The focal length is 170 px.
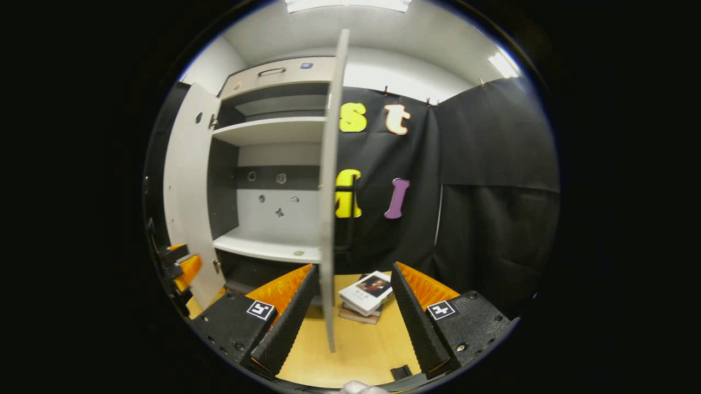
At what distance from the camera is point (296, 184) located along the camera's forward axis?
0.682 m

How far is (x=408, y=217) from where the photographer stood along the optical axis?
109.9cm

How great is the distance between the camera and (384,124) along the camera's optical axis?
941mm

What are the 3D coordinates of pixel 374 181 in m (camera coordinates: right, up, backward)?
(0.145, 0.198, -1.013)

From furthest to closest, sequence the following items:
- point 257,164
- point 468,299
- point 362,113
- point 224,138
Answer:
point 362,113 > point 257,164 > point 224,138 > point 468,299

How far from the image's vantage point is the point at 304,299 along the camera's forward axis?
0.103 meters

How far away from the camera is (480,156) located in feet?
2.262

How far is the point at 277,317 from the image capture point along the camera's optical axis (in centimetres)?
6.6

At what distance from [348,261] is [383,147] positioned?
33.94 inches

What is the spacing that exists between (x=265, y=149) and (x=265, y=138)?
0.138 m

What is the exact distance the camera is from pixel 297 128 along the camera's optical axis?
42.7cm

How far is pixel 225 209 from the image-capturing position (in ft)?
1.920

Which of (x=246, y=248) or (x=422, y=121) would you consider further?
(x=422, y=121)

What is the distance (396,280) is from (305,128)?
498mm

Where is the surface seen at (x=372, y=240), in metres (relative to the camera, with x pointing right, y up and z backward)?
(0.140, -0.226, -1.076)

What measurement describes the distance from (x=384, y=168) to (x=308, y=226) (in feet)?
2.044

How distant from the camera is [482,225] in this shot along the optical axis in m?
0.745

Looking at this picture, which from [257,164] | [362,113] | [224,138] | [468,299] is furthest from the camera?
[362,113]

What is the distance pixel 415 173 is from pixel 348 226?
0.618 metres

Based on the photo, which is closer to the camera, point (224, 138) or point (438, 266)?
point (224, 138)

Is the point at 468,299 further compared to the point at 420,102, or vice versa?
the point at 420,102

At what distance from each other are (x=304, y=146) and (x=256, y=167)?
0.809ft

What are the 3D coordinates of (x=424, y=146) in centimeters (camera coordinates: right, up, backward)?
(53.8, 52.3, -103.4)
